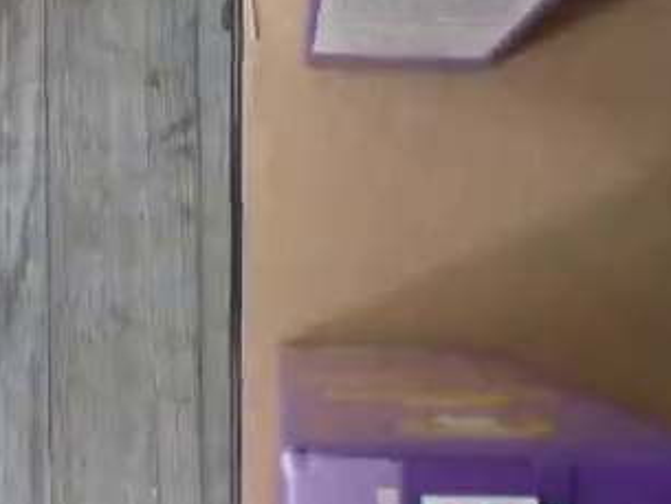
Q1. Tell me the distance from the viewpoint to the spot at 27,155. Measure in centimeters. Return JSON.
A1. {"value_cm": 40.7}

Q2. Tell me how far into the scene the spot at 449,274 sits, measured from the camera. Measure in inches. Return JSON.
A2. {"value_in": 13.4}

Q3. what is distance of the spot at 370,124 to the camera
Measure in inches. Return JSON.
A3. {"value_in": 13.4}

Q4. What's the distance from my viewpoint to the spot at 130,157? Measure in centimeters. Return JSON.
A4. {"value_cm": 40.8}

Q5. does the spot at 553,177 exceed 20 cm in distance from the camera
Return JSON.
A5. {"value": true}

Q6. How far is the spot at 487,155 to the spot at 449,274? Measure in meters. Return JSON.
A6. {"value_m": 0.032}

